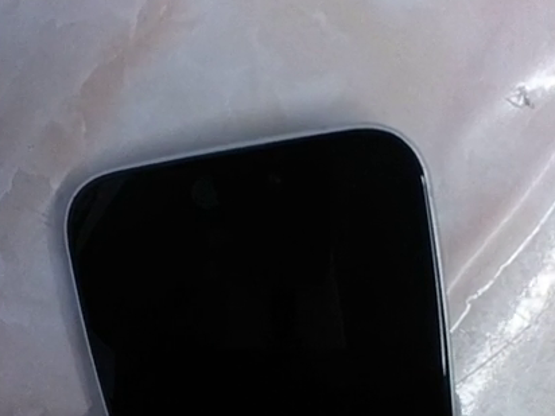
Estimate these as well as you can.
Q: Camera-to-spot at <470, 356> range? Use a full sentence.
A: The z-distance from the camera to the spot at <470, 356> is 9.6cm.
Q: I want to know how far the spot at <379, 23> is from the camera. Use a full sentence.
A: The distance from the camera to the spot at <379, 23> is 9.7cm.
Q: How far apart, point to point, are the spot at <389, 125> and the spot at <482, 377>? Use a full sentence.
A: The spot at <389, 125> and the spot at <482, 377> sit about 6.0cm from each other.
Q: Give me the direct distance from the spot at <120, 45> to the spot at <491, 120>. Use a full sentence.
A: The distance from the spot at <120, 45> to the spot at <491, 120> is 8.3cm.
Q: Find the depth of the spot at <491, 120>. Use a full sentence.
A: By my estimate, the spot at <491, 120> is 9.7cm from the camera.
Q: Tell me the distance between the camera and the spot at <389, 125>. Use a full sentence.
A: In camera coordinates, the spot at <389, 125> has a depth of 9.7cm.
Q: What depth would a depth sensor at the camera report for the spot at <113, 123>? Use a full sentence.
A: The distance between the camera and the spot at <113, 123> comes out to 9.7cm.
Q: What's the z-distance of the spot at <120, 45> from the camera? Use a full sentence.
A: The distance between the camera and the spot at <120, 45> comes out to 9.7cm.
